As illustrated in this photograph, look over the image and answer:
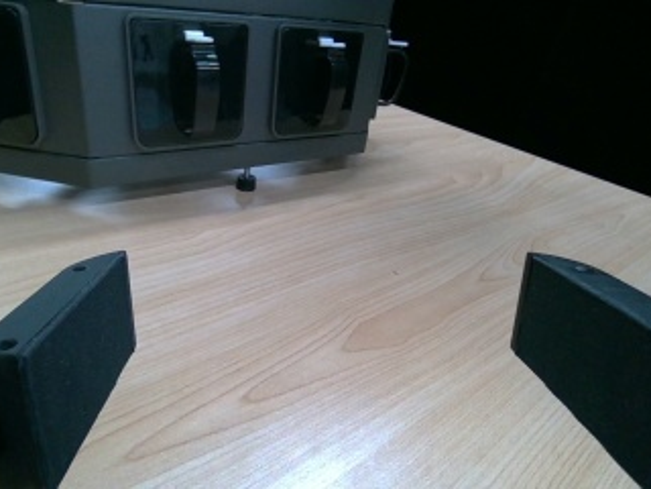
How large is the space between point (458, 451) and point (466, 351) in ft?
0.23

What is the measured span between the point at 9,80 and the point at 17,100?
0.01 m

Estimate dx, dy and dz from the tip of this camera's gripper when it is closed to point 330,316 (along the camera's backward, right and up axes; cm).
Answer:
(-14.5, 0.4, -3.4)

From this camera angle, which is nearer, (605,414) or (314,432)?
(605,414)

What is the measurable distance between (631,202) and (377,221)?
1.142 ft

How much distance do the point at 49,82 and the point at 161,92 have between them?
0.07 meters

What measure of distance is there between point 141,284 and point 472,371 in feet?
0.63

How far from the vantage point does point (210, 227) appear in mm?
328

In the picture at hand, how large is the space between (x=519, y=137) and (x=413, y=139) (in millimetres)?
674

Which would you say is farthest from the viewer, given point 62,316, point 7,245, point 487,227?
point 487,227

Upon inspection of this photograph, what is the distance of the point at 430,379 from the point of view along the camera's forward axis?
0.23 metres

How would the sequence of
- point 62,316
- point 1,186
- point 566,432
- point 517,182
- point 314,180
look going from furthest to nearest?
point 517,182 > point 314,180 > point 1,186 > point 566,432 > point 62,316

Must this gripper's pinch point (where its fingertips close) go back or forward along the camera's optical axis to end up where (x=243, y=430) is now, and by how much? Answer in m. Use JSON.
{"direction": "forward", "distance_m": 0.067}

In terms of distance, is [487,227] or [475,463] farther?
[487,227]

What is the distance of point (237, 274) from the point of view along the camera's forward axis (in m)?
0.28

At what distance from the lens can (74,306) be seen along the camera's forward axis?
2.77 inches

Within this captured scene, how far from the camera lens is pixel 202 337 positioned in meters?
0.23

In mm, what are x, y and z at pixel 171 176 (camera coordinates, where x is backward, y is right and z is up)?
(-340, -122, 54)

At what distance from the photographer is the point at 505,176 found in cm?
56.1

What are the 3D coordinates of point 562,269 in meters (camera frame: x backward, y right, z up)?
(-0.092, 0.047, -0.005)

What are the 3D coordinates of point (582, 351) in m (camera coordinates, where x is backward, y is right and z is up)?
(-0.086, 0.047, -0.020)

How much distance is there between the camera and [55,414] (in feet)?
0.21

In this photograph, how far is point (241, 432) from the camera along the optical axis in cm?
18.0

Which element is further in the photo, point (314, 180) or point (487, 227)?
point (314, 180)

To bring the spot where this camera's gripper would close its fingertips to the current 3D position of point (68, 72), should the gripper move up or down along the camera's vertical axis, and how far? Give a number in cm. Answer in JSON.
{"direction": "up", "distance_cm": 11.7}

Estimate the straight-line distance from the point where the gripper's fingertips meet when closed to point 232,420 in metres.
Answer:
0.10

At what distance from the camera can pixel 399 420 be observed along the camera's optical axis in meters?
0.20
